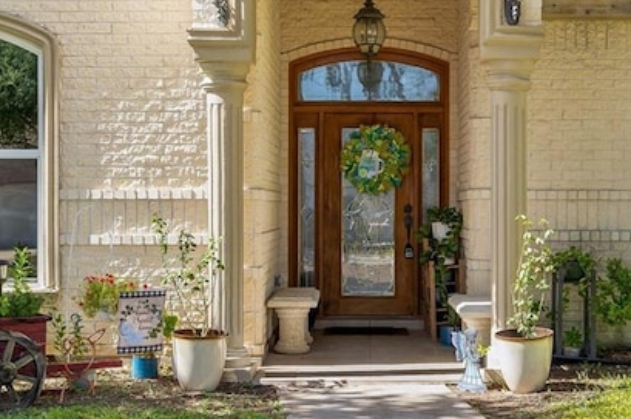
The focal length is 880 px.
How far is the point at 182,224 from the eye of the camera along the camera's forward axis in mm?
8283

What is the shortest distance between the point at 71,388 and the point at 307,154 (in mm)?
4176

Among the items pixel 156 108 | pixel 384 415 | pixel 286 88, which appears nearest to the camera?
pixel 384 415

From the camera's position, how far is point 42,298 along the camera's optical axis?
7888 millimetres

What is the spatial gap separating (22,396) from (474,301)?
399 cm

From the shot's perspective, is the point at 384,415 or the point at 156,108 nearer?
the point at 384,415

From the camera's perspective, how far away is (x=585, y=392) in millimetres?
6868

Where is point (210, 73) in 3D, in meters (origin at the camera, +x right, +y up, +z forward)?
(-0.86, 1.12, 7.29)

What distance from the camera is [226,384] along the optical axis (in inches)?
284

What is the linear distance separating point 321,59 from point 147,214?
294cm

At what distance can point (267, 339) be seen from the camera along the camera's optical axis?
870 centimetres

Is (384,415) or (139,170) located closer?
(384,415)

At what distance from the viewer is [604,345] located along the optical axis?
8.61m

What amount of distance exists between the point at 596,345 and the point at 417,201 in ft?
9.01

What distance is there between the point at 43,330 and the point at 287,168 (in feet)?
12.8

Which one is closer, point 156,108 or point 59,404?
point 59,404

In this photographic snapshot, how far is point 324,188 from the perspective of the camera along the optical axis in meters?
10.3

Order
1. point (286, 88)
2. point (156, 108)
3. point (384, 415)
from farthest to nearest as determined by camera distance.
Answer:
point (286, 88) → point (156, 108) → point (384, 415)

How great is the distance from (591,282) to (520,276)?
159 cm

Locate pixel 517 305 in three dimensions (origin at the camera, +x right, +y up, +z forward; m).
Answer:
(1.62, -0.77, 6.96)

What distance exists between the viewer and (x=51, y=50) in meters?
8.22

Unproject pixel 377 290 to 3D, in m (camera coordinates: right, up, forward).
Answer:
(0.73, -0.95, 10.30)

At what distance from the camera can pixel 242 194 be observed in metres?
7.53
